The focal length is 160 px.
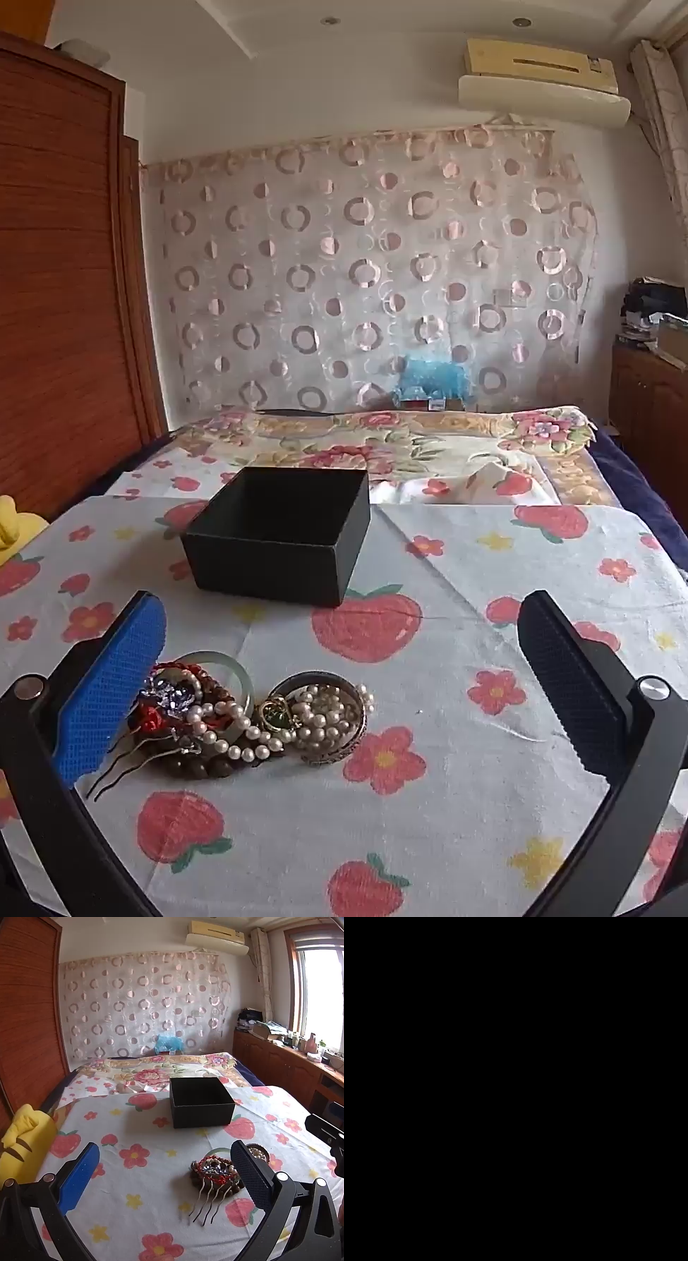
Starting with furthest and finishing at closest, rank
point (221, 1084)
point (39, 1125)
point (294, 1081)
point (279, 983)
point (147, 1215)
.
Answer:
point (279, 983) > point (294, 1081) > point (39, 1125) > point (221, 1084) > point (147, 1215)

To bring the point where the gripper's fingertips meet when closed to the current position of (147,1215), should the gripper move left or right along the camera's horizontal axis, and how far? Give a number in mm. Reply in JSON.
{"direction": "left", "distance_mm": 27}

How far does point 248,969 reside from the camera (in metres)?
1.750

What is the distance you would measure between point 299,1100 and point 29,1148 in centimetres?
182.4

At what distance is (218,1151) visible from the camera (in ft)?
0.821

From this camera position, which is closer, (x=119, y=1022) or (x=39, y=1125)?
(x=39, y=1125)

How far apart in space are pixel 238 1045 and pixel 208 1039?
455 mm

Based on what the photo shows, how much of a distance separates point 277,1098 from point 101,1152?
19.88 inches

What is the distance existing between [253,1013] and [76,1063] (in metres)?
2.599

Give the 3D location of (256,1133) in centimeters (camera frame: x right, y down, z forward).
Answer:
(18.5, 9.5, 31.1)

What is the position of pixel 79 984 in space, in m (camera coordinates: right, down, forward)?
(-1.184, -1.394, 1.545)

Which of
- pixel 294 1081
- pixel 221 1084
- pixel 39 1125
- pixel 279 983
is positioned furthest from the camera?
pixel 279 983

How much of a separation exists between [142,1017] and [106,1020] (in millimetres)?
475

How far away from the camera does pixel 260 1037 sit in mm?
1679

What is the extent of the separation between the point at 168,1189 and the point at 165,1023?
2.115m

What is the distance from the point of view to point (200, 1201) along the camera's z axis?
0.627 ft

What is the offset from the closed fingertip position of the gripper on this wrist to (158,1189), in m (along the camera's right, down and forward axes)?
(-0.014, 0.108, 0.082)

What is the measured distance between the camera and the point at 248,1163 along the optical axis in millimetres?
79

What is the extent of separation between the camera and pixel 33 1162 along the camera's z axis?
33.9cm

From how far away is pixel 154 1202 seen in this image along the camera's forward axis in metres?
0.190

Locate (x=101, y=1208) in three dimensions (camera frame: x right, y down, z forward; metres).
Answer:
(-0.099, 0.170, 0.170)

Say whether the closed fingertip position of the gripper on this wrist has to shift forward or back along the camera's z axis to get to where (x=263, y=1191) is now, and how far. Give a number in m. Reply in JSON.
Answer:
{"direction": "back", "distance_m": 0.071}

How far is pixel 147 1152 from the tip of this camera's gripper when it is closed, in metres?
0.167

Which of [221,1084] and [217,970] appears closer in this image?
[221,1084]

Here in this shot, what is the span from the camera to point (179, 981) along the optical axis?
5.856 feet

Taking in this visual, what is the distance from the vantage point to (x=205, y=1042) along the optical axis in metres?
2.206

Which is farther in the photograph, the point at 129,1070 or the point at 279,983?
the point at 279,983
